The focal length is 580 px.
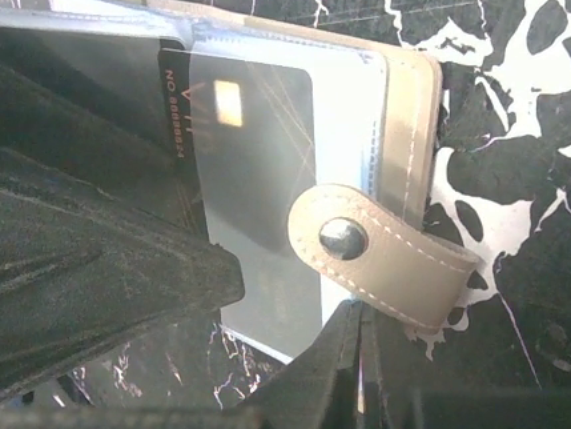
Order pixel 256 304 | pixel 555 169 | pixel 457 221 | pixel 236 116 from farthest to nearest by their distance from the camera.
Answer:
pixel 256 304, pixel 236 116, pixel 457 221, pixel 555 169

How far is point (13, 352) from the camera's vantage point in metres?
0.134

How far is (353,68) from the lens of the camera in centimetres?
12.6

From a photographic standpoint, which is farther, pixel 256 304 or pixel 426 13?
pixel 256 304

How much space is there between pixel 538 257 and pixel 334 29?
0.230 ft

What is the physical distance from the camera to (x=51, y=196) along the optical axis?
4.75 inches

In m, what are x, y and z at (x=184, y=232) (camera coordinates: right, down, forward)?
(-0.023, 0.004, 0.137)

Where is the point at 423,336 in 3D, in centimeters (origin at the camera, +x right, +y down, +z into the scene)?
(3.5, 3.1, 14.2)

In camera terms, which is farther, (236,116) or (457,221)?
(236,116)

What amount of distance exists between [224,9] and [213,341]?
12.1 centimetres

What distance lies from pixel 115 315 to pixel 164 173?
0.052m

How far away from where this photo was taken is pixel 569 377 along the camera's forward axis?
0.116m

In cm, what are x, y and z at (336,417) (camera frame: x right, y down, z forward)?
(0.6, 2.6, 7.2)

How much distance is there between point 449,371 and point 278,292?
0.169 feet

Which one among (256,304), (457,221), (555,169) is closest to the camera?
(555,169)

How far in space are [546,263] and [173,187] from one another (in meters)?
0.109

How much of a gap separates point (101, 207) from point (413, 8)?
7.7 cm

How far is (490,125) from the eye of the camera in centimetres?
11.4

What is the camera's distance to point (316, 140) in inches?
5.42

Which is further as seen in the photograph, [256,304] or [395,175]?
[256,304]

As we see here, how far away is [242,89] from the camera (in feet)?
0.478

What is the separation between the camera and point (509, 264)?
0.120 metres

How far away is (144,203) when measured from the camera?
17.7cm
